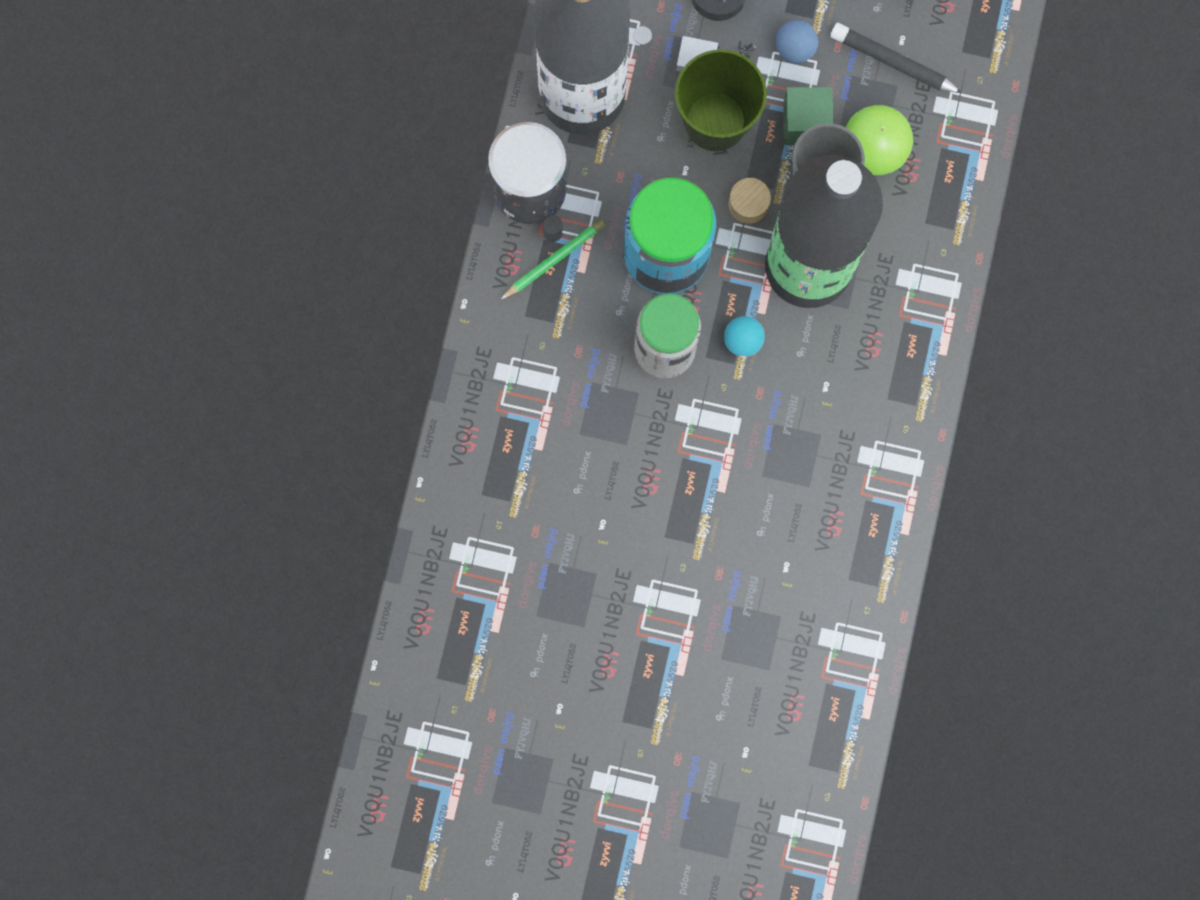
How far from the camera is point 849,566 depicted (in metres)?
2.219

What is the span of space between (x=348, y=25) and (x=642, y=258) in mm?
1197

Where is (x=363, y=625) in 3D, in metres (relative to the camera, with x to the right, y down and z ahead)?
(-0.320, 0.237, 3.064)

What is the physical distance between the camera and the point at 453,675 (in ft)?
7.213

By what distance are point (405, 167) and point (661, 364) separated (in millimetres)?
1090

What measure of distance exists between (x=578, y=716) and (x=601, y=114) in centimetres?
59.1

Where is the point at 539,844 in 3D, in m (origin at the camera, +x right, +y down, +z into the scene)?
(-0.058, 0.378, 2.173)

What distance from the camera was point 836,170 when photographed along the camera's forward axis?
1963 mm

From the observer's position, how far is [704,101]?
229.2 cm

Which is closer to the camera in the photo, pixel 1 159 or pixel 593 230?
pixel 593 230

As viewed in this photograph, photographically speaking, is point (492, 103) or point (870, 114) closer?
point (870, 114)

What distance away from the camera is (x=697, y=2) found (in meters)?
2.294

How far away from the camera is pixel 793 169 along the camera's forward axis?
219.5 cm

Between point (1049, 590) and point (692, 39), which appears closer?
point (692, 39)

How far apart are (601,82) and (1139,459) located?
1.271m

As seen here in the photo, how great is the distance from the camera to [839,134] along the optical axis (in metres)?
2.199

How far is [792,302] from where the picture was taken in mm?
2253
